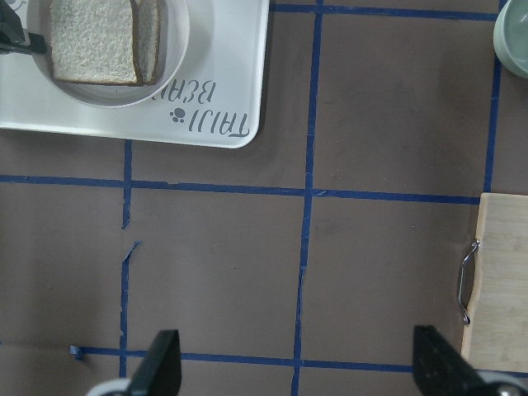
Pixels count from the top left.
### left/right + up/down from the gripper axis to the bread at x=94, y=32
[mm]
The gripper should go 211 mm to the left and 223 mm up.

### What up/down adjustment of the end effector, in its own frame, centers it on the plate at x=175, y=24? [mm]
For the arm to point straight at the plate at x=175, y=24, its up/down shift in the gripper's frame is 248 mm up.

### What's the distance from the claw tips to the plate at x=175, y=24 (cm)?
Something like 44.8 cm.

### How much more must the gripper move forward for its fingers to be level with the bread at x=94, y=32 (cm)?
About 30.2 cm along the axis.

